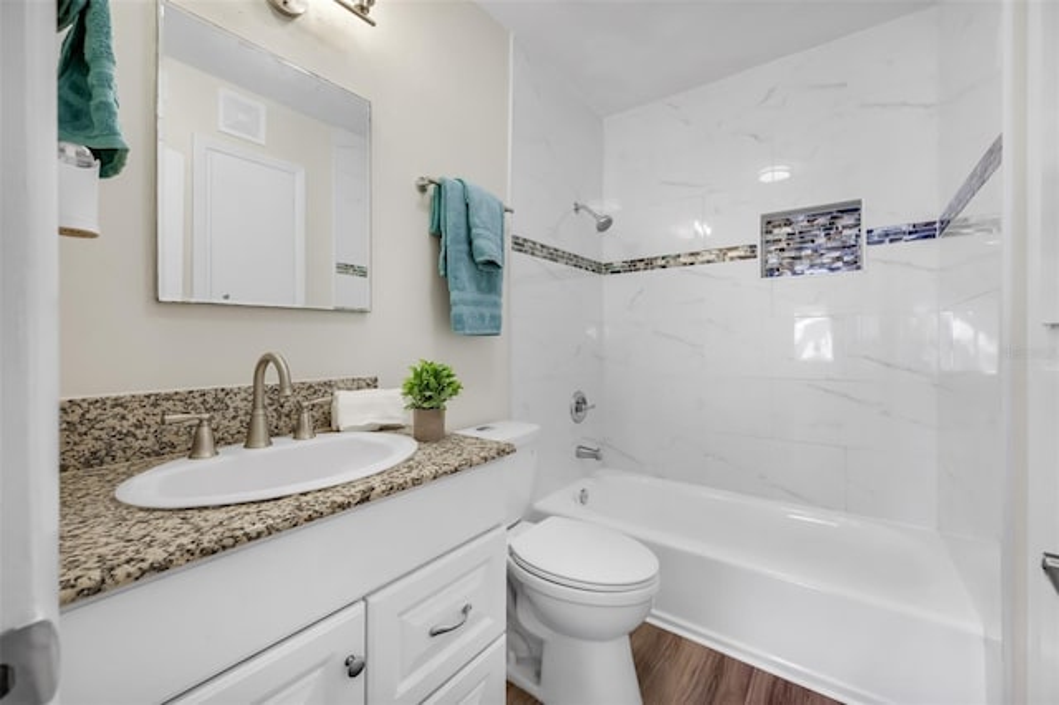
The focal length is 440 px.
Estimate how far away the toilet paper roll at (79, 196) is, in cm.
62.7
